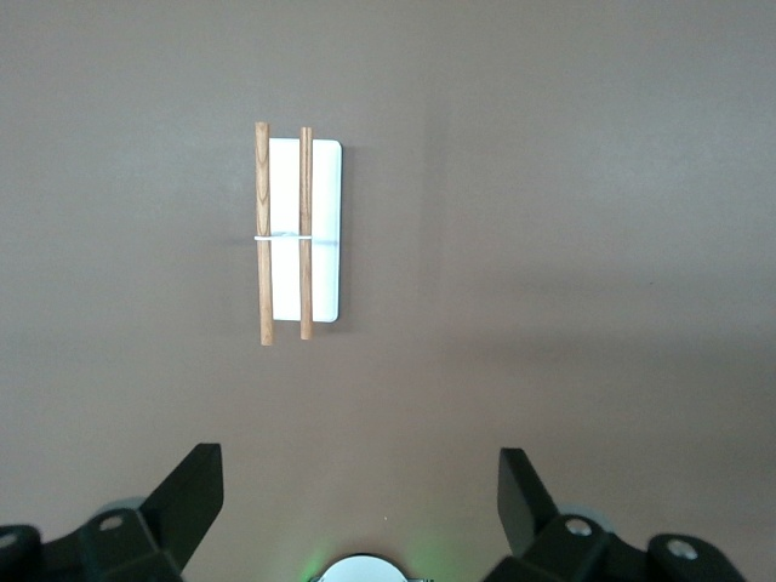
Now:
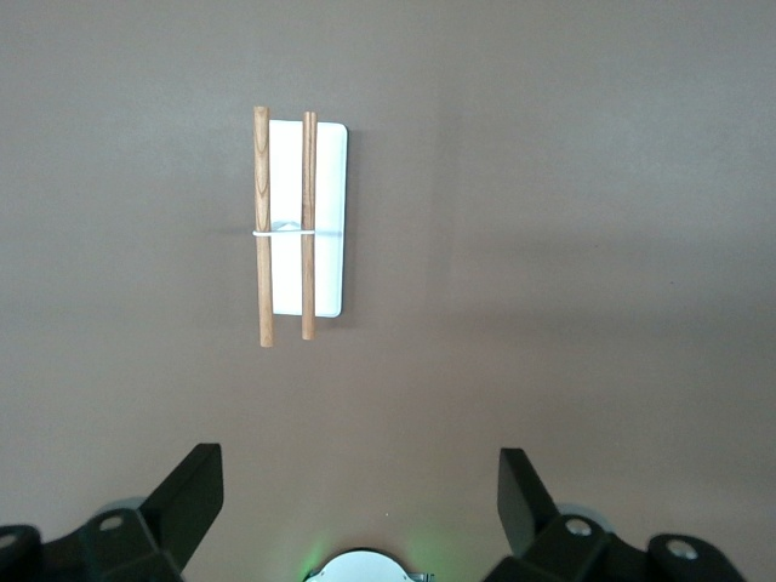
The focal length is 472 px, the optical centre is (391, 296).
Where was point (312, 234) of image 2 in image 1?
[309, 239]
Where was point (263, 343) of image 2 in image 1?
[263, 342]
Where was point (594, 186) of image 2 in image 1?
[573, 192]
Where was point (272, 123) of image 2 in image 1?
[271, 140]
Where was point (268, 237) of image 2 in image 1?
[268, 241]
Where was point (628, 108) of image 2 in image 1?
[601, 120]
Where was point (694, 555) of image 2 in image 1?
on the gripper
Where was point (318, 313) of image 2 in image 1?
[315, 317]
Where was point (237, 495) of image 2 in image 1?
[238, 501]
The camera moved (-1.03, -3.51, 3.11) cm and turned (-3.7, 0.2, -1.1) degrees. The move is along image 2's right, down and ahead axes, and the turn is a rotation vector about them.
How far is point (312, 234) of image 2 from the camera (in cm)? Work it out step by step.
Match in image 1: (309, 239)
Lens distortion: small
Corrected for the turn = (309, 239) rotated by (3.7, -0.2, 1.1) degrees = (308, 206)
Shift in y = 206 - 234 = -28 px
Pixels from centre = 206 - 296 = -90 px
Depth = (focal length · move down - pixels from centre · move ahead) / shift = (472 · (-3.51) - (-90) · 3.11) / (-28) = (-1656.72 - (-279.9)) / (-28) = -1376.82 / (-28) = 49.2 cm
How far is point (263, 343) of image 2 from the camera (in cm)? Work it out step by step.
Match in image 1: (263, 342)
Lens distortion: small
Corrected for the turn = (263, 342) rotated by (3.7, -0.2, 1.1) degrees = (261, 309)
Shift in y = 309 - 343 = -34 px
Pixels from centre = 309 - 296 = 13 px
Depth = (focal length · move down - pixels from centre · move ahead) / shift = (472 · (-3.51) - 13 · 3.11) / (-34) = (-1656.72 - 40.43) / (-34) = -1697.15 / (-34) = 49.9 cm
